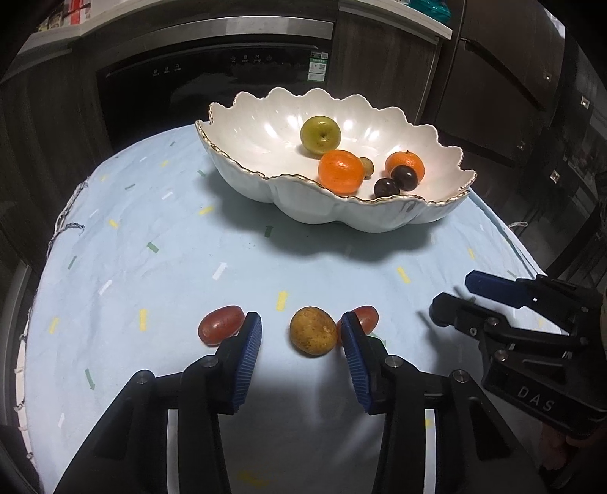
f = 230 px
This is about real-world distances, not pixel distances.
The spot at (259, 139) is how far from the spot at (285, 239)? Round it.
~15 cm
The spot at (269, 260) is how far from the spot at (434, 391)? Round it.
~13 cm
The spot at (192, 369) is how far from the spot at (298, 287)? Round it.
~10 cm
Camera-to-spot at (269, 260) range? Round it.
Its depth is about 17 cm.
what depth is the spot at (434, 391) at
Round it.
6 cm from the camera.
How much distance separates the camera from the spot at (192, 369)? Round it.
7 cm or so.
